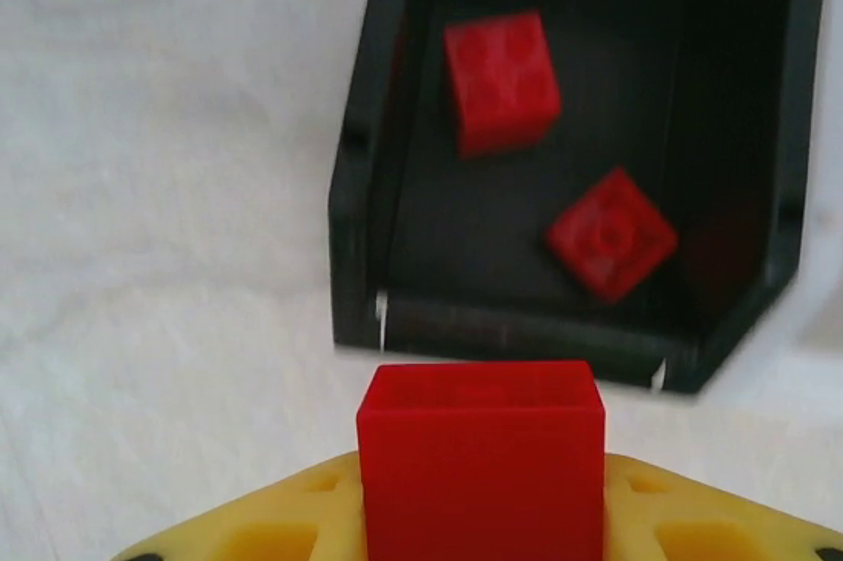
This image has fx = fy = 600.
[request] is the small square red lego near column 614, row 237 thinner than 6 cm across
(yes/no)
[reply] Yes
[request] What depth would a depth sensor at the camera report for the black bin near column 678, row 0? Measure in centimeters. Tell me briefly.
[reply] 23.8 cm, roughly.
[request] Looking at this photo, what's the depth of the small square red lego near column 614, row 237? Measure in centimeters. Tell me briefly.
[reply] Looks like 20.6 cm.
